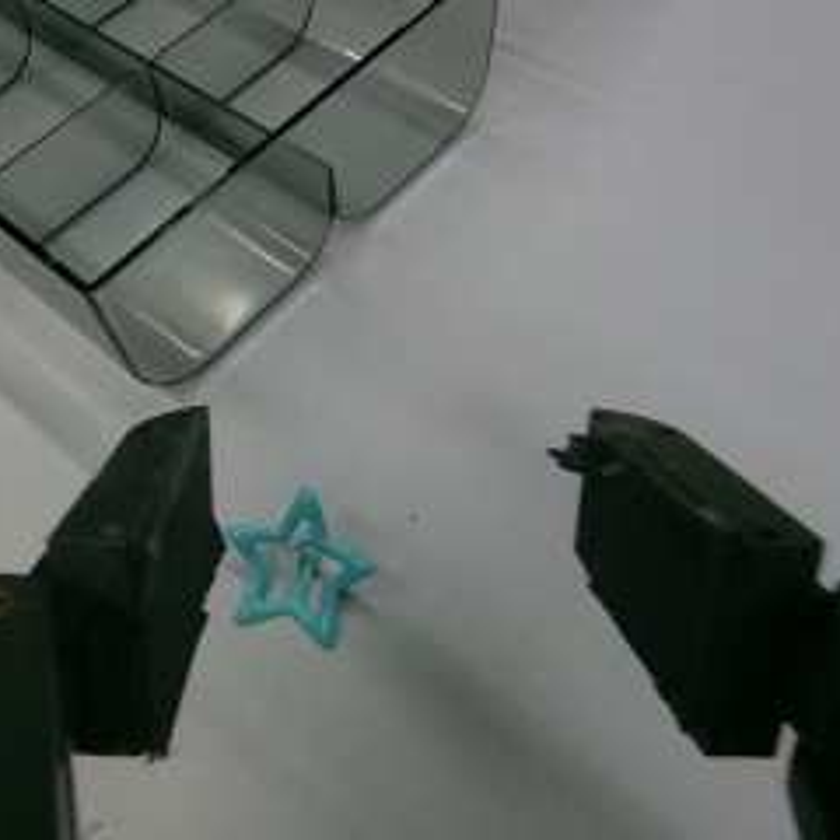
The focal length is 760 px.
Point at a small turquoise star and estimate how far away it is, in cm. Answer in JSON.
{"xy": [302, 533], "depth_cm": 15.3}
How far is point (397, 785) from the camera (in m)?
0.131
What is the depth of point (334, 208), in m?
0.178
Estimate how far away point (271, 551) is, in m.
0.153
